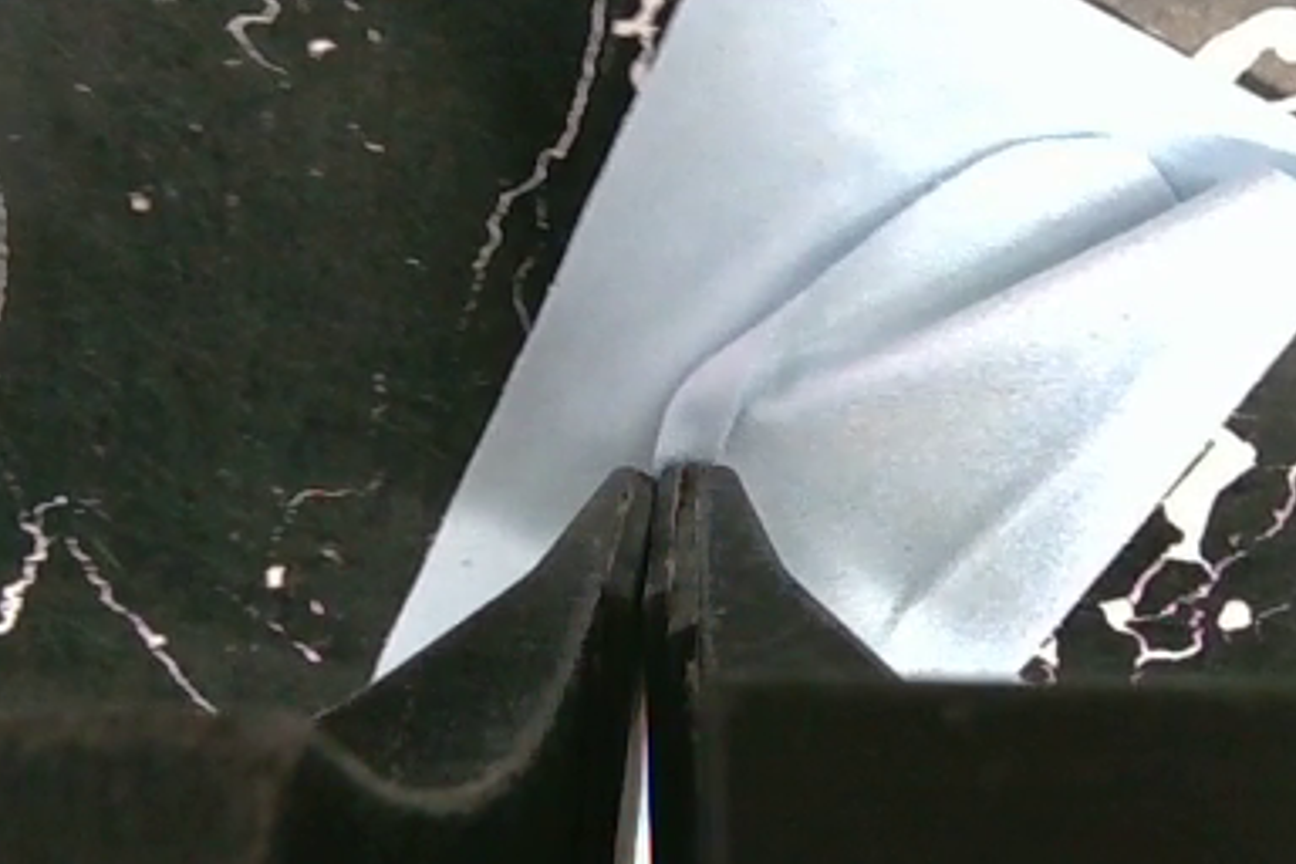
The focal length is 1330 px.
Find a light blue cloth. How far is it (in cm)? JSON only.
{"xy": [936, 258], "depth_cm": 13.6}
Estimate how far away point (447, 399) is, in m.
0.154
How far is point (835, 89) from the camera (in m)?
0.130
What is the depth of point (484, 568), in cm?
16.6
